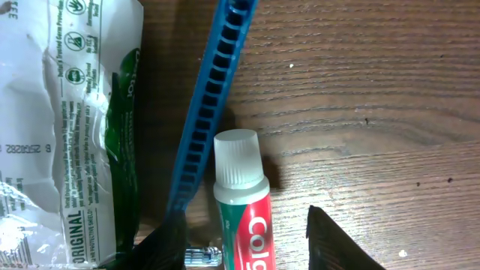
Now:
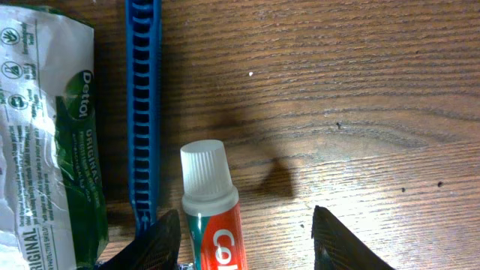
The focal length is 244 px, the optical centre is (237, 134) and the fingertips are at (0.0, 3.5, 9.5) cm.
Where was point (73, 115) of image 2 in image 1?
[123, 95]
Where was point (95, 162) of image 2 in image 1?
[132, 146]
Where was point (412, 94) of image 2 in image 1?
[434, 95]
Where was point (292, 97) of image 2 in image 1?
[328, 91]
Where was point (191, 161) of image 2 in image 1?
[224, 149]
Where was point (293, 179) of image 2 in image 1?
[321, 171]
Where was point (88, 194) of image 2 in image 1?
[130, 178]
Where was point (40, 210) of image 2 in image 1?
[87, 192]
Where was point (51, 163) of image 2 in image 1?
[98, 143]
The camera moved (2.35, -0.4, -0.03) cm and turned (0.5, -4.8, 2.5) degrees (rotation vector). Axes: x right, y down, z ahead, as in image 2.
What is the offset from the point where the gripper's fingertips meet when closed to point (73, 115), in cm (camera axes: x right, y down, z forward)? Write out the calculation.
Same point in image 1: (123, 95)
Lens distortion: small
Corrected for the turn = (123, 95) rotated by (-0.5, 4.8, -2.5) degrees = (146, 103)
Disparity in x = 146 - 73 = 73 px
Pixels from centre = 146 - 237 = -91 px
Depth = (focal length * move right - pixels from centre * move ahead) / disparity = (244 * 2.35 - (-91) * (-0.03)) / 73 = (573.4 - 2.73) / 73 = 570.67 / 73 = 7.8 cm
Right of the camera = (x - centre x) * depth / focal length = (73 - 237) * 7.8 / 244 = -5.2 cm
Down from the camera = (y - centre y) * depth / focal length = (115 - 134) * 7.8 / 244 = -0.6 cm
From the fingertips = (right, down, depth) - fingertips = (-5.2, -0.6, 7.8) - (0.0, 3.5, 9.5) = (-5.2, -4.1, -1.7) cm
If I closed now, would that point be between the fingertips? no
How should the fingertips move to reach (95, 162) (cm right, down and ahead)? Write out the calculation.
Same point in image 1: (132, 146)
Lens distortion: small
Corrected for the turn = (132, 146) rotated by (-0.5, 4.8, -2.5) degrees = (156, 152)
Disparity in x = 156 - 95 = 61 px
Pixels from centre = 156 - 237 = -81 px
Depth = (focal length * move right - pixels from centre * move ahead) / disparity = (244 * 2.35 - (-81) * (-0.03)) / 61 = (573.4 - 2.43) / 61 = 570.97 / 61 = 9.4 cm
Right of the camera = (x - centre x) * depth / focal length = (95 - 237) * 9.4 / 244 = -5.5 cm
Down from the camera = (y - centre y) * depth / focal length = (162 - 134) * 9.4 / 244 = 1.1 cm
From the fingertips = (right, down, depth) - fingertips = (-5.5, 1.1, 9.4) - (0.0, 3.5, 9.5) = (-5.5, -2.4, -0.1) cm
If I closed now, would that point be between the fingertips? no
